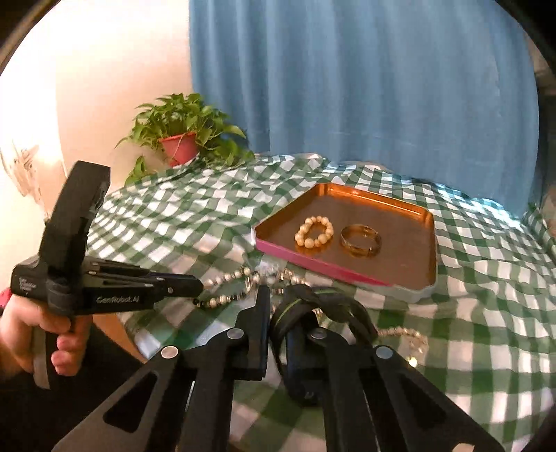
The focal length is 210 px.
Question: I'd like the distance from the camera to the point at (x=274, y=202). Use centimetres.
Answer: Roughly 39.2 centimetres

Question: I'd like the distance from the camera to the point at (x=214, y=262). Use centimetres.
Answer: Roughly 26.8 centimetres

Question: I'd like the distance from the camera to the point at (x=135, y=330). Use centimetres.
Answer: Roughly 17.5 centimetres

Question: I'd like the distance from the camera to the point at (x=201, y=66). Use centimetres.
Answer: Roughly 66.1 centimetres

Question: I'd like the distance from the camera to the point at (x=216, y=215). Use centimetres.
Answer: Roughly 38.8 centimetres

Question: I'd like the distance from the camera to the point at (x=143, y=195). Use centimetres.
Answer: Roughly 51.7 centimetres

